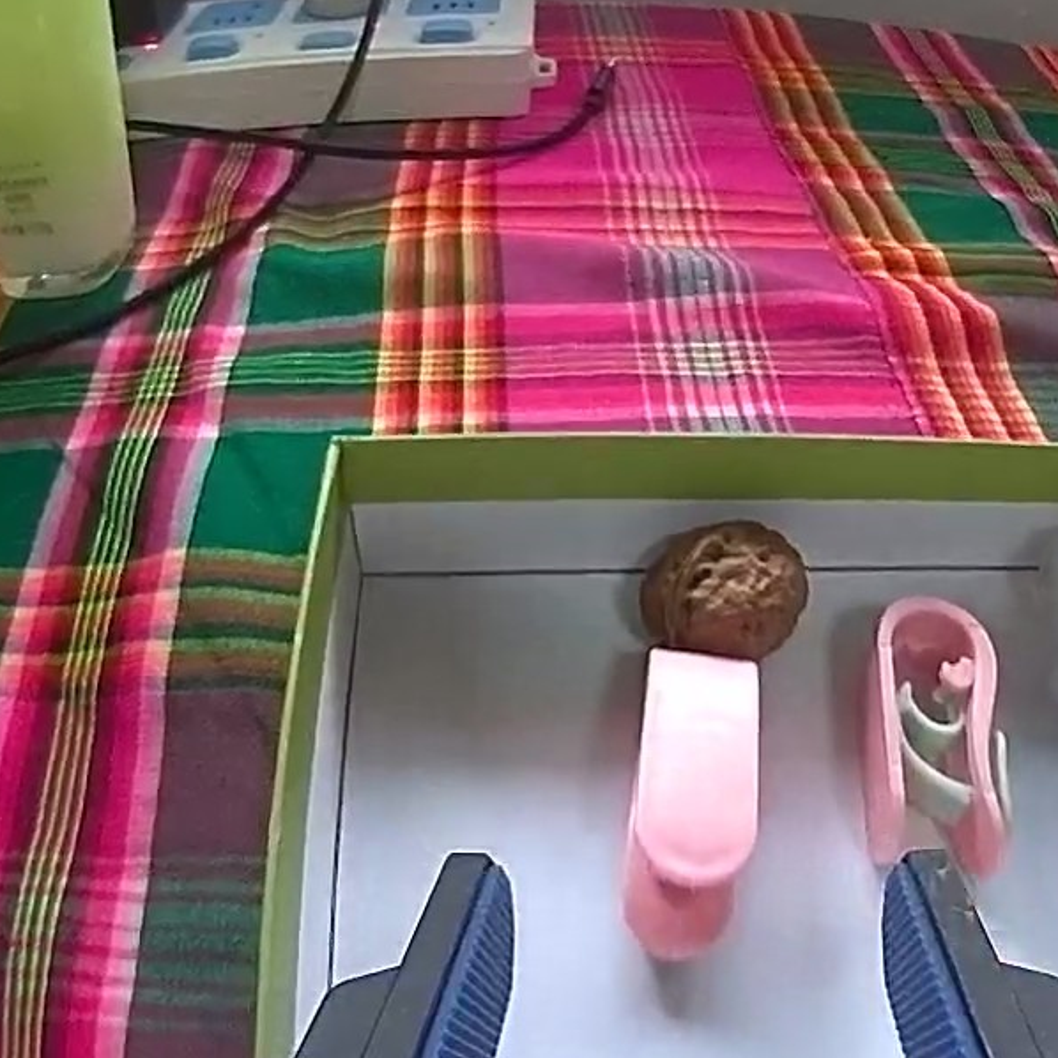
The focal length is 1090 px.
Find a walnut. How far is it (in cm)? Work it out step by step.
Location: (724, 590)
Endpoints: (640, 573), (808, 600)
Span in pixels = sqrt((808 - 640)^2 + (600 - 573)^2) = 170 px
Actual span ≈ 2.9 cm
Distance from the camera = focal length * actual span / span in pixels = 1090 * 2.9 / 170 = 18.6 cm
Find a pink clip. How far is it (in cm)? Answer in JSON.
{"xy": [689, 784], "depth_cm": 15.5}
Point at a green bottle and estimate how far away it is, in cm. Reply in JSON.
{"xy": [25, 41], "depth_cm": 20.3}
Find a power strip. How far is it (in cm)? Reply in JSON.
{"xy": [329, 46], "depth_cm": 31.4}
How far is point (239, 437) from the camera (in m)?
0.224
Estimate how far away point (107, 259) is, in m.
0.258
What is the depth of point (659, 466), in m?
0.191
